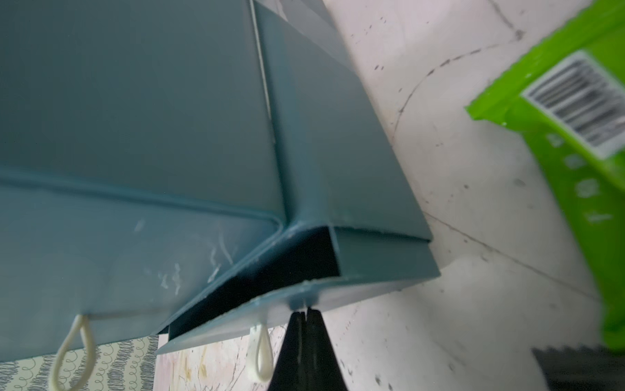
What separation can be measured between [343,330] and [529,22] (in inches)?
6.00

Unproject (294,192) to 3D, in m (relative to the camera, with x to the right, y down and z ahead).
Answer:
(-0.005, -0.001, 0.060)

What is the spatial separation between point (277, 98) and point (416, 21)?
106 mm

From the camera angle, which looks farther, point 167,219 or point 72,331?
point 72,331

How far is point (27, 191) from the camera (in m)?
0.033

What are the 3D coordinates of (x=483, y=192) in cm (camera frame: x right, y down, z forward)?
(6.6, -0.1, 9.3)

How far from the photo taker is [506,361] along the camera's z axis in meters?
0.082

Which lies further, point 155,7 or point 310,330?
point 310,330

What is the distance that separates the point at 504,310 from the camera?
0.084 meters

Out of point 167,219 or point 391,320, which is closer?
point 167,219

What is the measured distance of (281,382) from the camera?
0.061 m

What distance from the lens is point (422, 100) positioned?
117 millimetres

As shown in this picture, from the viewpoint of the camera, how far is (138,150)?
4.1 cm

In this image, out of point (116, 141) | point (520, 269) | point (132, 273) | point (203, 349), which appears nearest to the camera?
point (116, 141)

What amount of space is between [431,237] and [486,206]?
2.3cm

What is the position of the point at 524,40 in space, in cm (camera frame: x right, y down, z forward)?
(8.0, -5.5, 9.0)

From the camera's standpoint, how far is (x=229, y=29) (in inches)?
2.94

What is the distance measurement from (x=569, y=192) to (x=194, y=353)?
39.2 cm

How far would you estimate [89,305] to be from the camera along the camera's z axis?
0.075 metres

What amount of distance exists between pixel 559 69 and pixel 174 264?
0.121 meters

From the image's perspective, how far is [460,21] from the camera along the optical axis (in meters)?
0.110

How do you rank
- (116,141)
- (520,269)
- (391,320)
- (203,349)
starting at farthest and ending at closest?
(203,349) → (391,320) → (520,269) → (116,141)
